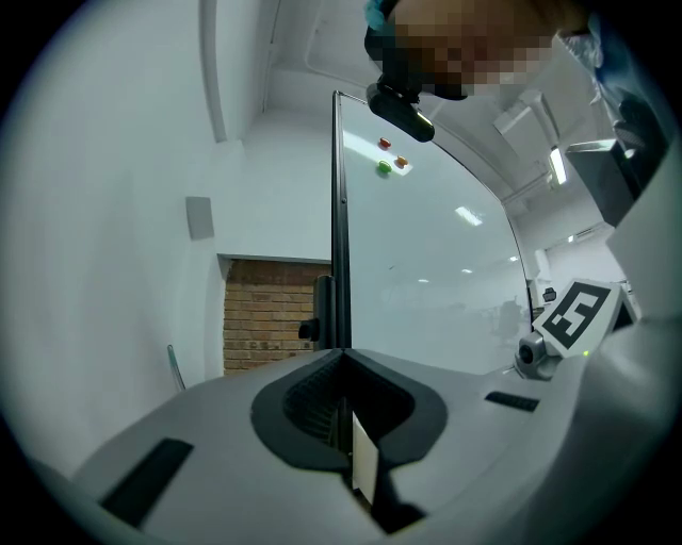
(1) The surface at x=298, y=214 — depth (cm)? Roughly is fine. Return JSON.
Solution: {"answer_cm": 98}
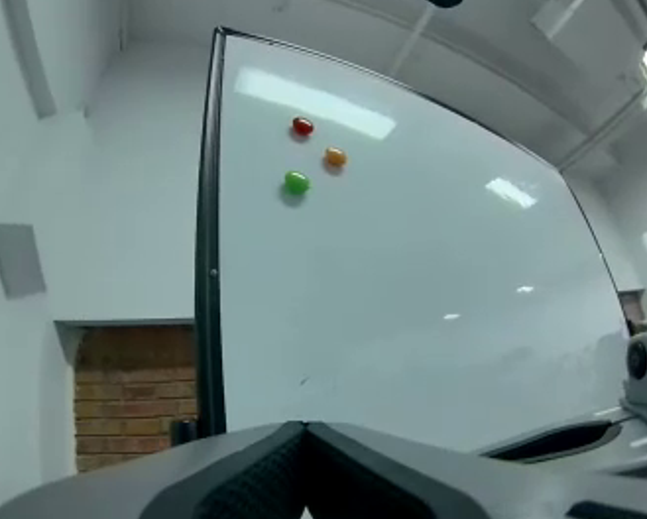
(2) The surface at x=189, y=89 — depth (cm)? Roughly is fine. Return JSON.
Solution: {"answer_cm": 131}
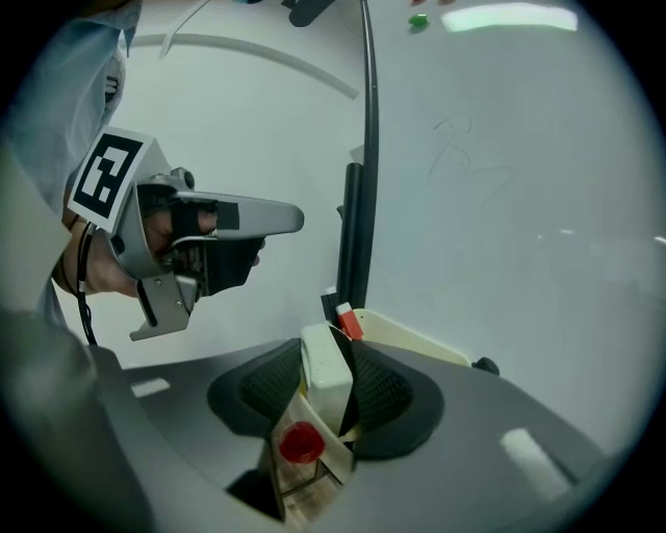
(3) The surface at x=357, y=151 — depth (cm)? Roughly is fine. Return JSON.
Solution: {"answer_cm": 84}
